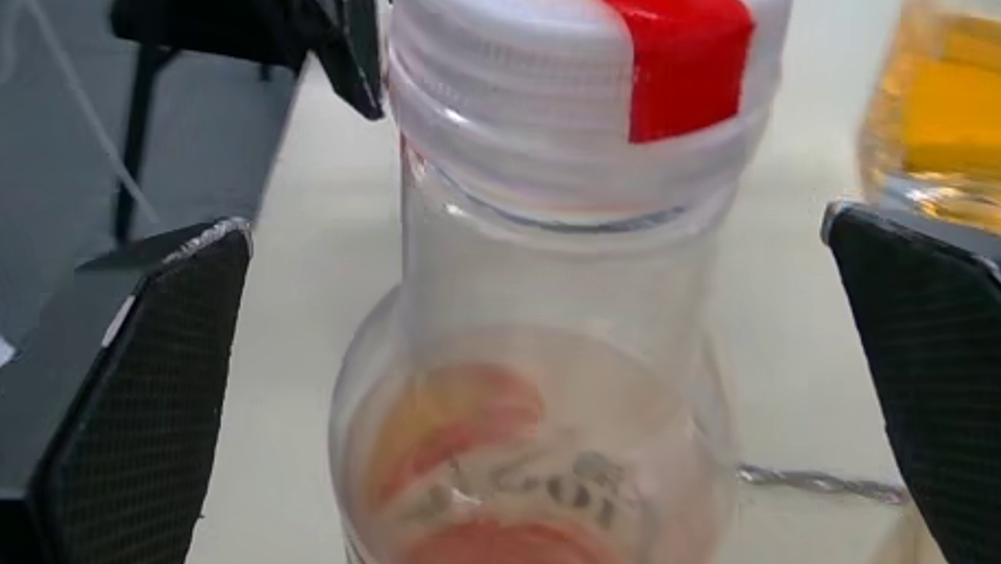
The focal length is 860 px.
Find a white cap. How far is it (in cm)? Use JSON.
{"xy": [514, 77], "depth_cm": 7.0}
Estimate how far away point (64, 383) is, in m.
0.063
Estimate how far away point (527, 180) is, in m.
0.076
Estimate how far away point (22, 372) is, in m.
0.065
